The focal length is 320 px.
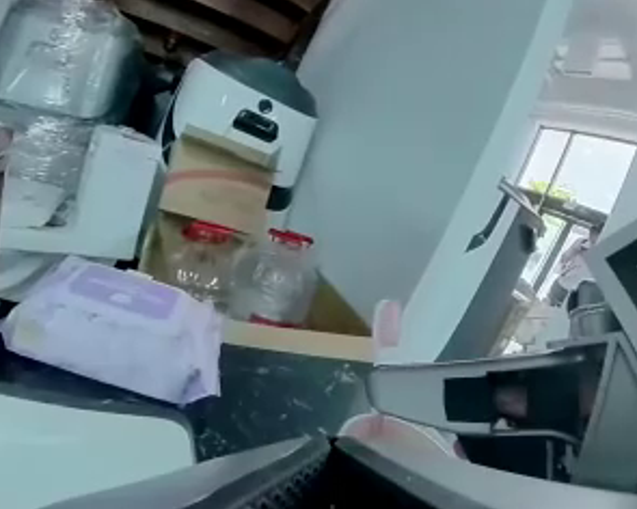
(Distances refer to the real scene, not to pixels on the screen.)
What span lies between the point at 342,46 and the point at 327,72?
0.161 metres

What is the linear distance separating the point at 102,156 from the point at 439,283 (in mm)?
908

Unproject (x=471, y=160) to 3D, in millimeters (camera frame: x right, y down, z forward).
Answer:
(353, -223, 707)

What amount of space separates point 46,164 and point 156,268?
0.657 m

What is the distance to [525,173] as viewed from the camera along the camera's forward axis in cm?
564.2

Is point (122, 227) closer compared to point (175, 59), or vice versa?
point (122, 227)

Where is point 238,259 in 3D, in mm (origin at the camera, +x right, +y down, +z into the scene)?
(-254, 16, 1025)

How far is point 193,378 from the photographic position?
245mm

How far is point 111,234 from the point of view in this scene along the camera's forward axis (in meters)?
0.823

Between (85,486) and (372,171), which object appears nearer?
(85,486)

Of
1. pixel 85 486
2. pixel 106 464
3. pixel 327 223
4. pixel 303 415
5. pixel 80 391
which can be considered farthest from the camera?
pixel 327 223

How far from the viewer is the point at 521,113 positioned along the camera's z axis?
67.6 centimetres

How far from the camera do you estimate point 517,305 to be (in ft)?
4.621

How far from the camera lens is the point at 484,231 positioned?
3.697 ft

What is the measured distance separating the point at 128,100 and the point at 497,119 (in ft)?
4.604

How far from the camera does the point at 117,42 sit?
3.201 ft

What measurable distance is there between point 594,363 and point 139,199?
964 mm

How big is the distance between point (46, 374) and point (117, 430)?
0.254 feet

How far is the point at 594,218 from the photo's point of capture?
4.444m

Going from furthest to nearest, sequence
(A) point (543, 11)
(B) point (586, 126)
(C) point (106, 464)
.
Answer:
(B) point (586, 126) > (A) point (543, 11) > (C) point (106, 464)

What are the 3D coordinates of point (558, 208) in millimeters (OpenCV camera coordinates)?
(4146, -876, 4907)

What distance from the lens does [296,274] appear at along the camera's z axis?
102.2 cm

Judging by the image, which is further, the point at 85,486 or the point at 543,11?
the point at 543,11
